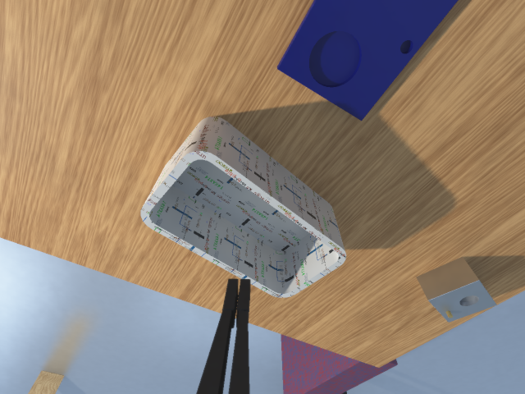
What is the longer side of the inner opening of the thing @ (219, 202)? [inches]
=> 6.9
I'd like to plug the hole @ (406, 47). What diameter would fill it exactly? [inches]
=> 0.4
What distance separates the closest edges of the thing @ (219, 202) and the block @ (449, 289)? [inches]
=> 7.0
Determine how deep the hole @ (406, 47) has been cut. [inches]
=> 0.2
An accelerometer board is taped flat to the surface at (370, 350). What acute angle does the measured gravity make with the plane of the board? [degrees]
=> 90
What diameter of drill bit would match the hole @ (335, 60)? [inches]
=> 1.7
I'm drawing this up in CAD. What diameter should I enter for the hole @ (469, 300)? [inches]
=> 0.9
